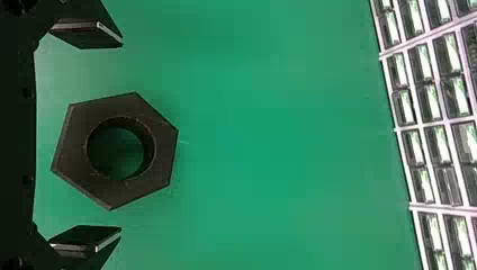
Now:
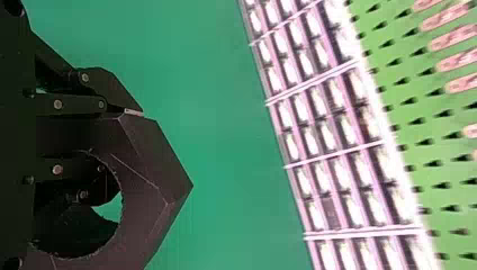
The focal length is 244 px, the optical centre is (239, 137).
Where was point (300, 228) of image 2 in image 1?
[405, 197]
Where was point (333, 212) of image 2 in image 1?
[451, 184]
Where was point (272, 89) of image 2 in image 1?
[389, 40]
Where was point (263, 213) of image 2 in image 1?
[366, 175]
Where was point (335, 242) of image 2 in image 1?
[450, 218]
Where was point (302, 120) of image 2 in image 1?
[424, 77]
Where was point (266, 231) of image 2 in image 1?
[366, 193]
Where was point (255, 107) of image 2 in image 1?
[365, 62]
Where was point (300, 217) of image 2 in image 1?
[407, 186]
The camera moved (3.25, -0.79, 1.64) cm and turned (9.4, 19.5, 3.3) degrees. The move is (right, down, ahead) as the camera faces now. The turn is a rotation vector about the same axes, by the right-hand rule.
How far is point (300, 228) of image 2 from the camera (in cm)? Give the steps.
Match in image 1: (405, 197)
Lens distortion: small
Without the rotation = (405, 197) rotated by (-9.4, -19.5, -3.3) degrees = (312, 222)
Parallax in x = 312 - 300 = 12 px
Pixels from centre = 312 - 239 = 73 px
Depth = (focal length * move right - pixels from centre * move ahead) / parallax = (244 * 3.25 - 73 * 1.64) / 12 = (793 - 119.72) / 12 = 673.28 / 12 = 56.1 cm
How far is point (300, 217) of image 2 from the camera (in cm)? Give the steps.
Match in image 1: (407, 186)
Lens distortion: small
Without the rotation = (407, 186) rotated by (-9.4, -19.5, -3.3) degrees = (312, 212)
Parallax in x = 312 - 300 = 12 px
Pixels from centre = 312 - 239 = 73 px
Depth = (focal length * move right - pixels from centre * move ahead) / parallax = (244 * 3.25 - 73 * 1.64) / 12 = (793 - 119.72) / 12 = 673.28 / 12 = 56.1 cm
